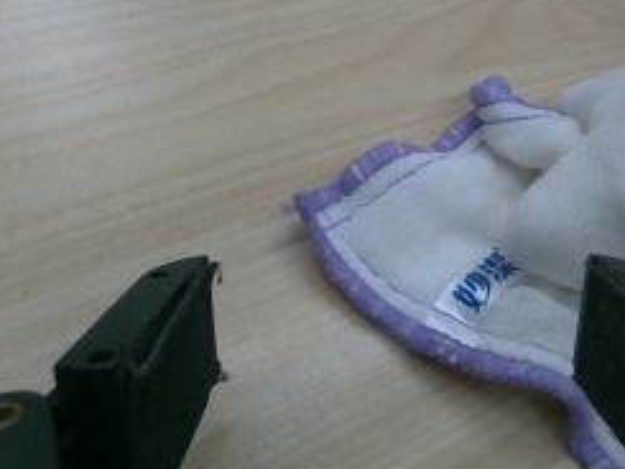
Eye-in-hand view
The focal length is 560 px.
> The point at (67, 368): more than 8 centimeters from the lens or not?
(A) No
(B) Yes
A
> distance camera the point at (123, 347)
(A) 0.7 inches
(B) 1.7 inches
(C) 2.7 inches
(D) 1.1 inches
C
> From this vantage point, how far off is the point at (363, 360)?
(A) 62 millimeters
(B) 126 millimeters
B
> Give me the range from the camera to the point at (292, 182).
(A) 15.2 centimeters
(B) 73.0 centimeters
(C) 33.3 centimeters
A
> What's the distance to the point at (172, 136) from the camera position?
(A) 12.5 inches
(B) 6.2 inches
B
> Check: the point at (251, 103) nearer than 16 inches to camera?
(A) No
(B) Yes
B
